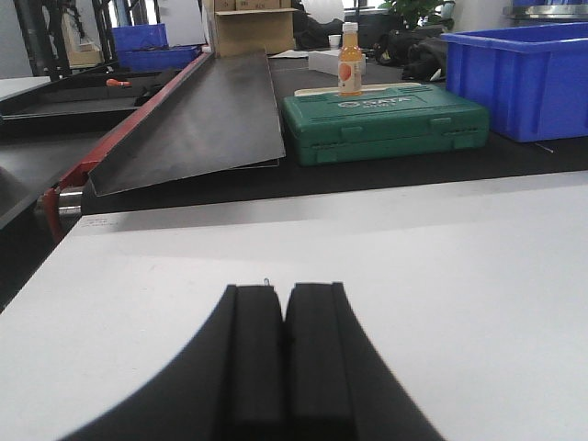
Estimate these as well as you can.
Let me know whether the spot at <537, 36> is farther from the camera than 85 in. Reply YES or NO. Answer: NO
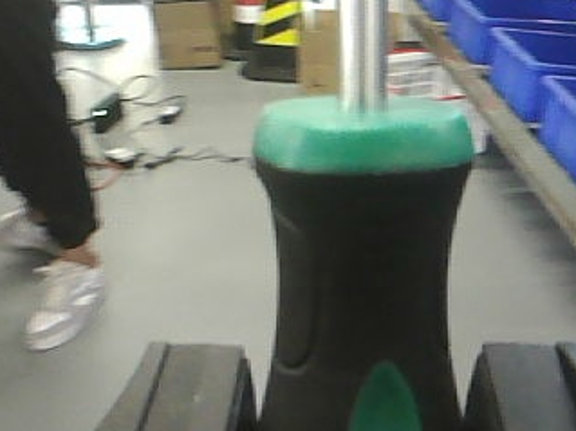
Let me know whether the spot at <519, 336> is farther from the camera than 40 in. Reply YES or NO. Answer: YES
